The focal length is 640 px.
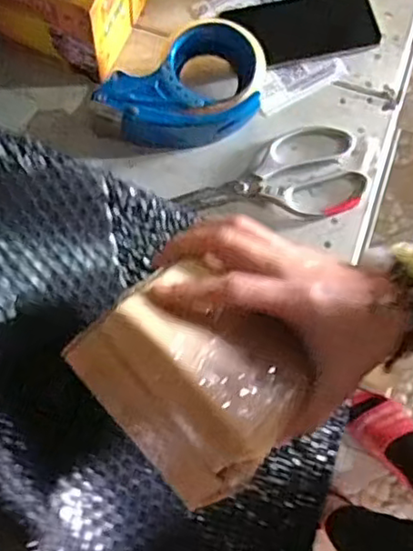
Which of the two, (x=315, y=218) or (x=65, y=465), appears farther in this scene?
(x=315, y=218)

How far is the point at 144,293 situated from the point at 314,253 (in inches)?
4.46

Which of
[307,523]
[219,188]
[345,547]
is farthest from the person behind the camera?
[345,547]

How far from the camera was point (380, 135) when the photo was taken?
0.654 meters

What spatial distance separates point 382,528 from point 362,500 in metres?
0.292

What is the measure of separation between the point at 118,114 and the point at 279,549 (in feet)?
1.331

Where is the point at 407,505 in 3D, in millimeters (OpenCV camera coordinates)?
(396, 458, 1294)

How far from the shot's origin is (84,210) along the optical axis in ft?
1.617

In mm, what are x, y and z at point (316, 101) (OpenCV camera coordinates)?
(109, -175, 660)

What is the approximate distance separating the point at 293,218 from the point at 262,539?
291 millimetres

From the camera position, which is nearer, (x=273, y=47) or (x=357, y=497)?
(x=273, y=47)

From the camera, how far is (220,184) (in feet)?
2.082

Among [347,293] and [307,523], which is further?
[307,523]

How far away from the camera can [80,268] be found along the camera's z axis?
0.489 meters

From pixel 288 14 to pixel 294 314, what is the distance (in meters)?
0.435

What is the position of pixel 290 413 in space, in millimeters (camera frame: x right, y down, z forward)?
(47, 78, 365)

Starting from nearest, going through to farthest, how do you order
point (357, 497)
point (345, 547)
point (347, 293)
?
1. point (347, 293)
2. point (345, 547)
3. point (357, 497)

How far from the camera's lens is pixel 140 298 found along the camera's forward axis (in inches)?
14.05

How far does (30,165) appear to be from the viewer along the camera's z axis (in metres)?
0.470

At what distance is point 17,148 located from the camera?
0.465 meters

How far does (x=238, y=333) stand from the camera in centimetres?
37.5

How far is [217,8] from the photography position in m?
0.683

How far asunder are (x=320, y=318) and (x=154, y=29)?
1.407ft
